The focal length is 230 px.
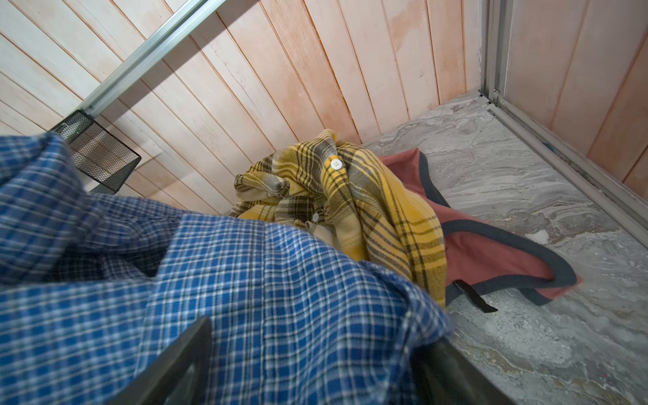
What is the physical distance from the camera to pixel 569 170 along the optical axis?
32.4cm

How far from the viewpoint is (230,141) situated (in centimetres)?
56.5

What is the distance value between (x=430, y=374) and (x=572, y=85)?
488 mm

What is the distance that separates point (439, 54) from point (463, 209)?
11.80 inches

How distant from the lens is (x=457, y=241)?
12.61 inches

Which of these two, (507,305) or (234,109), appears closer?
(507,305)

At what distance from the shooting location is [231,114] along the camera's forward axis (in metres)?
0.519

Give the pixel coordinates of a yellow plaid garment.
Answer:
(368, 210)

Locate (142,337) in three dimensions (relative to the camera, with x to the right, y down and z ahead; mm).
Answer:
(-60, 48, 83)

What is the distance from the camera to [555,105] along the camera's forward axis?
14.82 inches

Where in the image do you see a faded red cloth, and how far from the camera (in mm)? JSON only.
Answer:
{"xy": [491, 255], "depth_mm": 286}

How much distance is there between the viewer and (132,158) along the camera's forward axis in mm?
579

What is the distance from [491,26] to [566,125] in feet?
0.663

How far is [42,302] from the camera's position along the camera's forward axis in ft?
0.271

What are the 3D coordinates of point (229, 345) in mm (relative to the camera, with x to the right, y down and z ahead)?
(-28, 50, 82)

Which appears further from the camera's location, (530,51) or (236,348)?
(530,51)

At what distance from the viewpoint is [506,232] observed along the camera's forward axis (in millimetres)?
281

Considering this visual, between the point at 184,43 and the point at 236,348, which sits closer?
the point at 236,348

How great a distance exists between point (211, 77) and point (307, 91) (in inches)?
7.78
